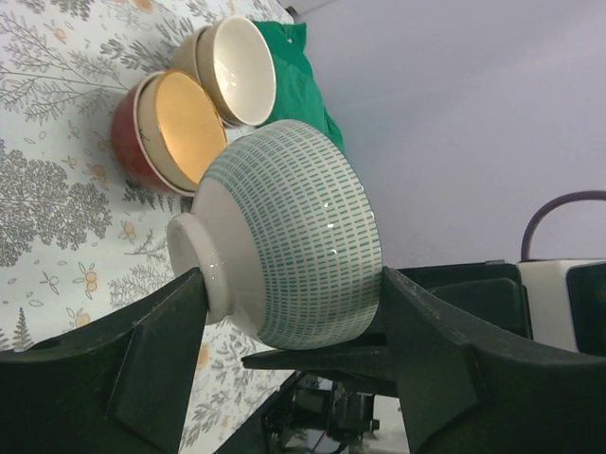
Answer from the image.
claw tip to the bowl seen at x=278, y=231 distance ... 0.026 meters.
